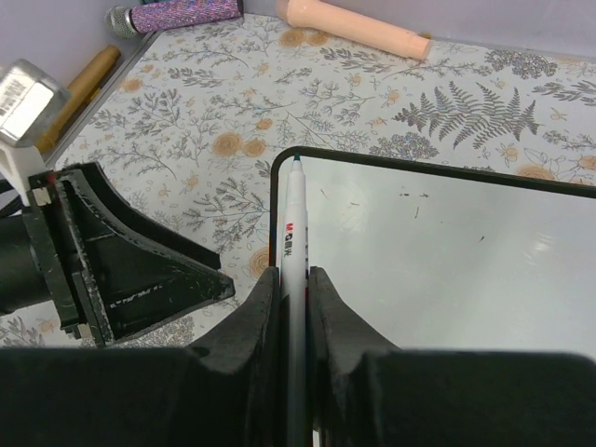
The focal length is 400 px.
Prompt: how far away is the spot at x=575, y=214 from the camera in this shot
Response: 22.9 cm

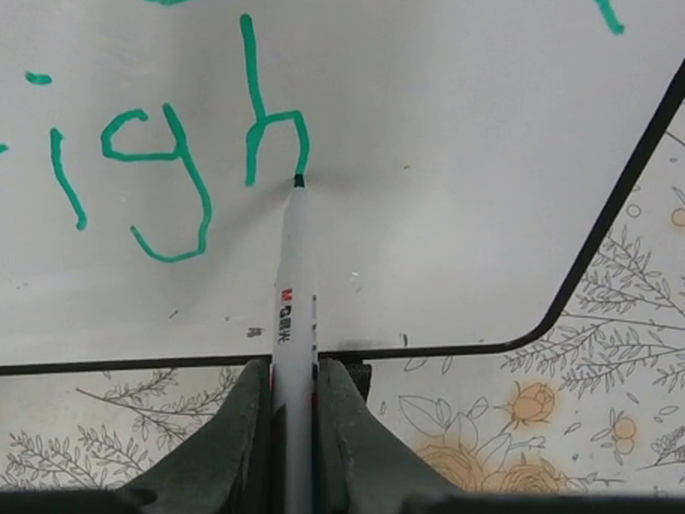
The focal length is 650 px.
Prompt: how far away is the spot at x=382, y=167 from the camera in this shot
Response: 18.8 cm

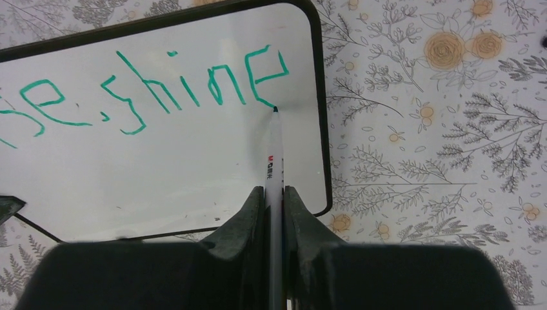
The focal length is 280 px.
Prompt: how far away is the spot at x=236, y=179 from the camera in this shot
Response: 23.8 cm

